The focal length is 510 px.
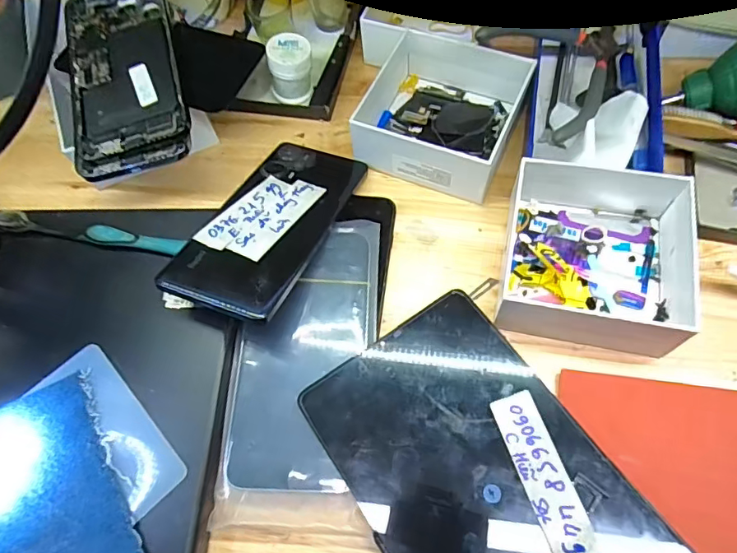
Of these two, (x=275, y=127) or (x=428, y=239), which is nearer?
(x=428, y=239)

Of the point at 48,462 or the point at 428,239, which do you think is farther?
the point at 428,239

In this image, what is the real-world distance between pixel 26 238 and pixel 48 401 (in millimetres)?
124

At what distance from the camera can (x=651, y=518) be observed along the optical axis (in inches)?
10.04

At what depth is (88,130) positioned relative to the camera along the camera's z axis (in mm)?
339

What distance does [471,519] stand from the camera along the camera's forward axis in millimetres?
262

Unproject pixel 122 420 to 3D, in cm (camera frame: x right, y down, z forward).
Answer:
(-14.1, 8.3, 29.2)

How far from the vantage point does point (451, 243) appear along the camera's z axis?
0.352 meters

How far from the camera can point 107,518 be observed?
26.7 centimetres

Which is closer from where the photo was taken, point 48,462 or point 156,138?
point 48,462

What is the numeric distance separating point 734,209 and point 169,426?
1.274 ft

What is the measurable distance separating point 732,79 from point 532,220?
15.8 centimetres

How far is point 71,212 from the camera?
1.206 ft

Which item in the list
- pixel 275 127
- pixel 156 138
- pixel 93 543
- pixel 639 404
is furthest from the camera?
pixel 275 127

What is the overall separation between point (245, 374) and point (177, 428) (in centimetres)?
4.8

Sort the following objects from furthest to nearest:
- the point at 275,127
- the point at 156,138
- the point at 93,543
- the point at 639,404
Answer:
the point at 275,127, the point at 156,138, the point at 639,404, the point at 93,543

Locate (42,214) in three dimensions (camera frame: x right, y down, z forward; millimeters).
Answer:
(-228, -43, 355)

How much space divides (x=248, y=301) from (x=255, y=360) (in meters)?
0.044

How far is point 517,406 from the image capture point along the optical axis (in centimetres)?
28.2

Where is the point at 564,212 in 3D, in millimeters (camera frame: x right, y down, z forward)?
(136, -44, 351)

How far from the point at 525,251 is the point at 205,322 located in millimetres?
213

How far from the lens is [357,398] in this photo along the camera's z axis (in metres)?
0.290

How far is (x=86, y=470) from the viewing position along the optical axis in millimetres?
278
